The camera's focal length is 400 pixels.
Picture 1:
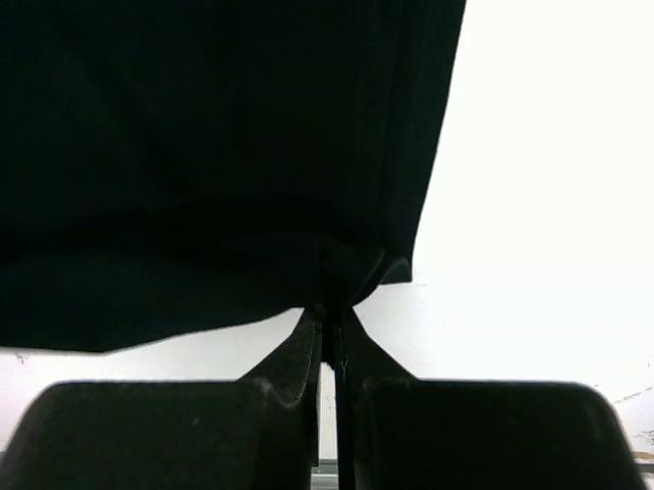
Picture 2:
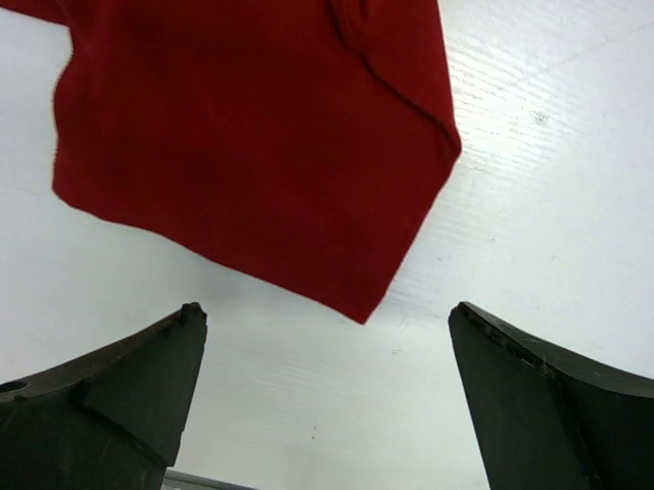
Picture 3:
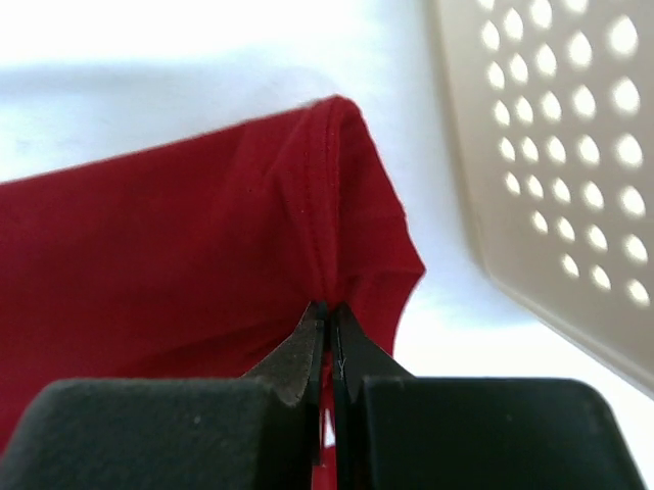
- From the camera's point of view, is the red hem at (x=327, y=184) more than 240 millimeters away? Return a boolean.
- false
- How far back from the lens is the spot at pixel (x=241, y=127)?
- That's 136 millimeters.
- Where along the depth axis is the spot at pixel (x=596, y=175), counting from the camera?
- The camera is 86 millimeters from the spot at pixel (x=596, y=175).
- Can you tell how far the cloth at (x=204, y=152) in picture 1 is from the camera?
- I'd estimate 216 millimeters.
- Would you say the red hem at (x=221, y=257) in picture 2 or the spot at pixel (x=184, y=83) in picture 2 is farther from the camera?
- Farther: the red hem at (x=221, y=257) in picture 2
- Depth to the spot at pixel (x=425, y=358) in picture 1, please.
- 283 millimeters or so.
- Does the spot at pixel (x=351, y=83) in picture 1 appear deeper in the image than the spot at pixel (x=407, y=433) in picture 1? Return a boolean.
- true
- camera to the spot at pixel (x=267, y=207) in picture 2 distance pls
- That's 208 millimeters.
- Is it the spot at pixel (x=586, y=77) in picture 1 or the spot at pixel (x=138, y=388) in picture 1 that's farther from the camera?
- The spot at pixel (x=586, y=77) in picture 1 is the farther one.
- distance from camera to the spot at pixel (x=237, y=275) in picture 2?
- Estimated at 225 millimeters.
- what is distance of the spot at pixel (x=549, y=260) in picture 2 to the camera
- The depth is 221 millimeters.
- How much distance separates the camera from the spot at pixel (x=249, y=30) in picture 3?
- Maybe 133 millimeters.
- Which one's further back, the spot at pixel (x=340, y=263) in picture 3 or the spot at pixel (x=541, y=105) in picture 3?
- the spot at pixel (x=340, y=263) in picture 3
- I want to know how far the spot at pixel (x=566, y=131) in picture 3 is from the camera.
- I'd estimate 91 millimeters.
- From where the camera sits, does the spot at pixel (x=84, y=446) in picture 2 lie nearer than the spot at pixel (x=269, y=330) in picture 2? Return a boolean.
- true
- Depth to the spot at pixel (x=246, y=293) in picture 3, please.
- That's 145 millimeters.
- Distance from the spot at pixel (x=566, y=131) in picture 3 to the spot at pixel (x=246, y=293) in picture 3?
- They're about 109 millimeters apart.
